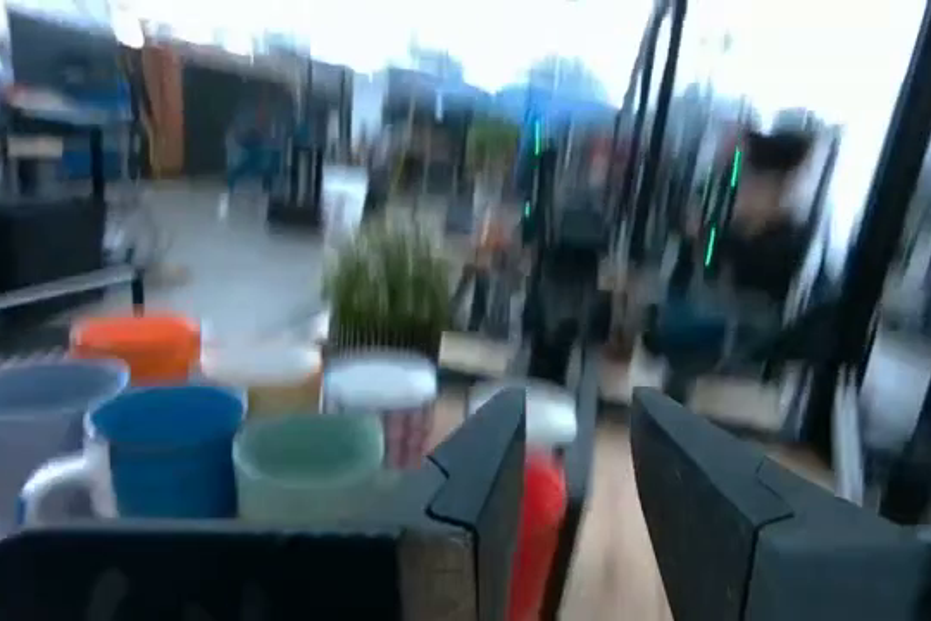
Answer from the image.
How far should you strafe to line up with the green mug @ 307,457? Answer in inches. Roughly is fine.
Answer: Left: 6 inches
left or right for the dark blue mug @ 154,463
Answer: Left
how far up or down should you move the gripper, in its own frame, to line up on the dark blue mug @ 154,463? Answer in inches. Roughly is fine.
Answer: Down: 5 inches
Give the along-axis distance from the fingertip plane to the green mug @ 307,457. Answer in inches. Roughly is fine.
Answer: Around 8 inches
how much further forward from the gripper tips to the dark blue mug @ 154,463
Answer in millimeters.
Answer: Around 167 millimeters
